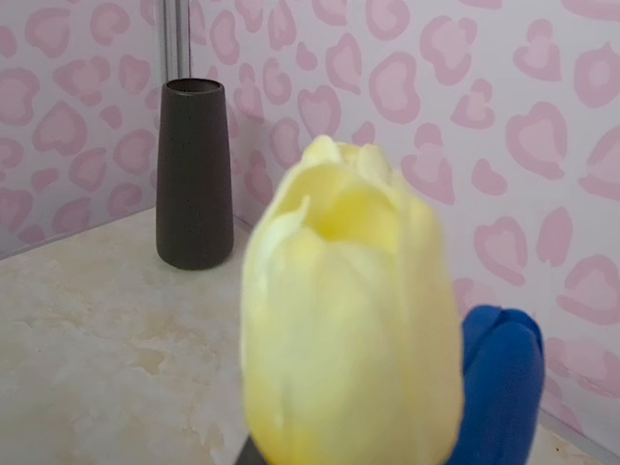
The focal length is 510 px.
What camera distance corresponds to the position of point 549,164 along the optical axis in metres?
0.442

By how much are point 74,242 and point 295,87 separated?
351mm

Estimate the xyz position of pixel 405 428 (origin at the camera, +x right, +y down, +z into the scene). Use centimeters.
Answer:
(1.3, 2.4, 7.3)

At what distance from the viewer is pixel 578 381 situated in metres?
0.489

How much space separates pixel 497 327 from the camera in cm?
13.6

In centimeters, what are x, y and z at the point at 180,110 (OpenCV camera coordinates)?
(-14.5, -13.0, 56.2)

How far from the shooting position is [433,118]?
1.674 ft

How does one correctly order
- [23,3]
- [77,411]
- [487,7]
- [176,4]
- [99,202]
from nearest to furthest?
[487,7]
[77,411]
[23,3]
[176,4]
[99,202]

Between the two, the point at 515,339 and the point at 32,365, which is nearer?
the point at 515,339

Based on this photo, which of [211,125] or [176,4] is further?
[176,4]

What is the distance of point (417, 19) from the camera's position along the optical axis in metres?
0.488

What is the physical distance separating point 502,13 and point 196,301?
1.430 ft

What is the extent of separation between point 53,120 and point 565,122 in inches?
25.64

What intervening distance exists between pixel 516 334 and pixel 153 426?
0.401 meters

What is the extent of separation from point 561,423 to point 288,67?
0.475 m

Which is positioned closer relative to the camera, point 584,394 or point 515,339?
point 515,339

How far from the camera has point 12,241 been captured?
2.426 ft

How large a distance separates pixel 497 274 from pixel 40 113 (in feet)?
2.027

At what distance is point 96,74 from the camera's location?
72.3cm

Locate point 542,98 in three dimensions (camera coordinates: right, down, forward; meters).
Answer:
(0.207, -0.112, 0.428)

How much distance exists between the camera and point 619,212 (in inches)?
16.31

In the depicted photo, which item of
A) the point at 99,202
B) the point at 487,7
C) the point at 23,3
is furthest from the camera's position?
the point at 99,202

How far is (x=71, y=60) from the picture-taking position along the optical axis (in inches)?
27.21
